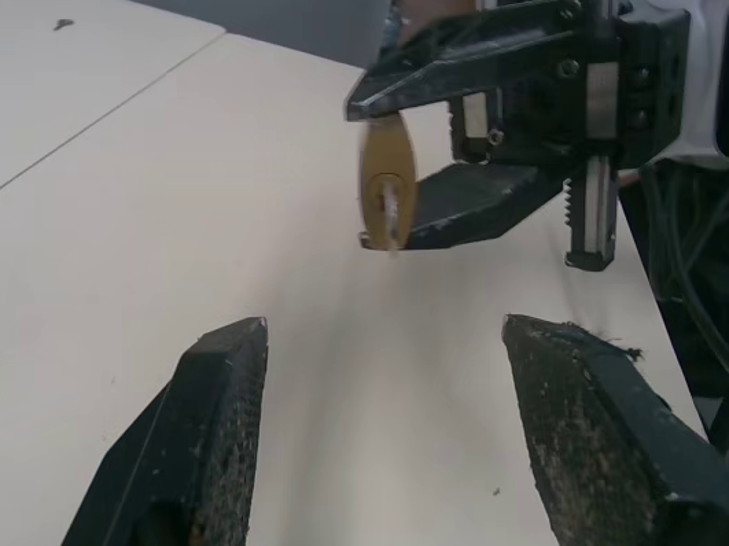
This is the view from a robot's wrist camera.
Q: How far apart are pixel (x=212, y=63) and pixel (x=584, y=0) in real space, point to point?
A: roughly 0.417 m
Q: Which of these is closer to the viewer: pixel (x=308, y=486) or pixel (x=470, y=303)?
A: pixel (x=308, y=486)
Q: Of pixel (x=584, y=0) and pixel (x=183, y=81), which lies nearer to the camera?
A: pixel (x=584, y=0)
